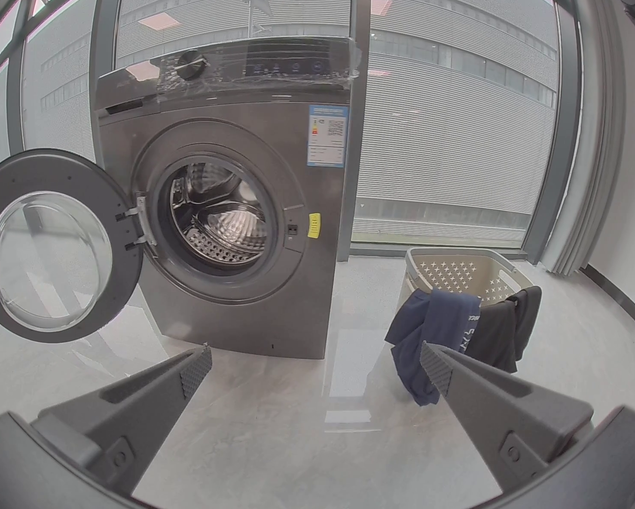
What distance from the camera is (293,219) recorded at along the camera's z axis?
1.506 feet

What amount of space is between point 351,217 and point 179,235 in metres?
0.81

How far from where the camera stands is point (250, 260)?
60.4 centimetres

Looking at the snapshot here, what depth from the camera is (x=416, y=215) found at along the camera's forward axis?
4.267ft

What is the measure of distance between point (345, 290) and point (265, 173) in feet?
2.47

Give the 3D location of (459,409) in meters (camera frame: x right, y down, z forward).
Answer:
(0.054, 0.060, 0.067)

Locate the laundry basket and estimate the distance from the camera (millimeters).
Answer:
[462, 272], 722 millimeters

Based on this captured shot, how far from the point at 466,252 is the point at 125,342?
1280 millimetres

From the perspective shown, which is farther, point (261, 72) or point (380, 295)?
point (380, 295)

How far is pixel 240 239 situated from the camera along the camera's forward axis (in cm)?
79.1

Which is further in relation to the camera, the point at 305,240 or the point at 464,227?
the point at 464,227

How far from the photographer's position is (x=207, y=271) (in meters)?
0.56

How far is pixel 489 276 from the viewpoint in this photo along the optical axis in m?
0.69

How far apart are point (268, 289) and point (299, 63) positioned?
19.33 inches

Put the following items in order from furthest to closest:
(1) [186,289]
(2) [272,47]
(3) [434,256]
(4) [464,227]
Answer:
(4) [464,227] > (3) [434,256] > (1) [186,289] > (2) [272,47]

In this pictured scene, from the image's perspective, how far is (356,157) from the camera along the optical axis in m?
0.98

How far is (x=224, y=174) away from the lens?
682 mm

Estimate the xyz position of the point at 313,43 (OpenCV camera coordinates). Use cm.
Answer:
(-0.4, -35.4, 28.1)
